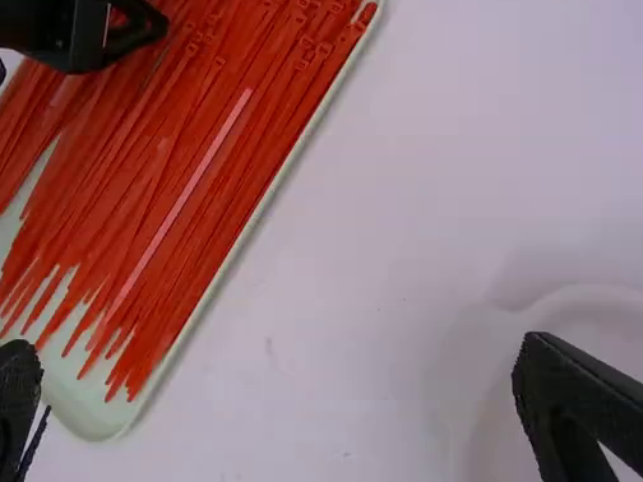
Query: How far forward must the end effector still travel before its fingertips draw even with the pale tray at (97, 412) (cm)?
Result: About 16.4 cm
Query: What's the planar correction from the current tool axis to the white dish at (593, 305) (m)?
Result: 0.151 m right; 0.084 m down
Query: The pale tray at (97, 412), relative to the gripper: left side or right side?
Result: Left
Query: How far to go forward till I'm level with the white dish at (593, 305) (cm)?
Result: About 11.8 cm
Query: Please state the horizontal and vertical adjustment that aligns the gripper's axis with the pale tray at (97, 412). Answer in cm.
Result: 12.3 cm left; 21.5 cm down
